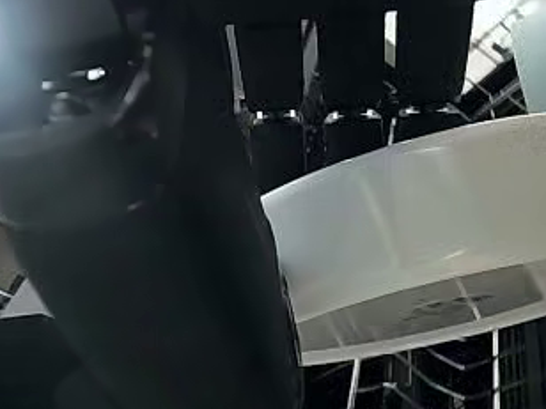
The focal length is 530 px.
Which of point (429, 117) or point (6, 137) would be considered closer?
point (6, 137)

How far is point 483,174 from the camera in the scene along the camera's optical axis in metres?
0.095

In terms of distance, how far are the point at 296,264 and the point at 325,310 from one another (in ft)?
0.039

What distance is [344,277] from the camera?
0.343 ft

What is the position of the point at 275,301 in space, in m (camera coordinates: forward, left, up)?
(0.077, 0.000, -0.014)

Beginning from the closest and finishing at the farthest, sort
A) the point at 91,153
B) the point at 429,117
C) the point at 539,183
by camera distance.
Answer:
the point at 91,153, the point at 539,183, the point at 429,117

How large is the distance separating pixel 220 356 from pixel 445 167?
0.052 metres

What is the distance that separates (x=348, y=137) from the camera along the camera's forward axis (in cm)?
13.2

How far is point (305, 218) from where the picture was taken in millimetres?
103

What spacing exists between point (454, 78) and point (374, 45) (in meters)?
0.022

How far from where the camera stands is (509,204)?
0.316ft

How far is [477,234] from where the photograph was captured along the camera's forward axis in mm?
98

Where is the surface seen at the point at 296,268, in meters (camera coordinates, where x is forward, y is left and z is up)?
(0.105, -0.005, -0.013)

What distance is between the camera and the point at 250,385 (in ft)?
0.257

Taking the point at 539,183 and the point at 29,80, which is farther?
the point at 539,183

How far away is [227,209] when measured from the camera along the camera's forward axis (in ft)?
0.217
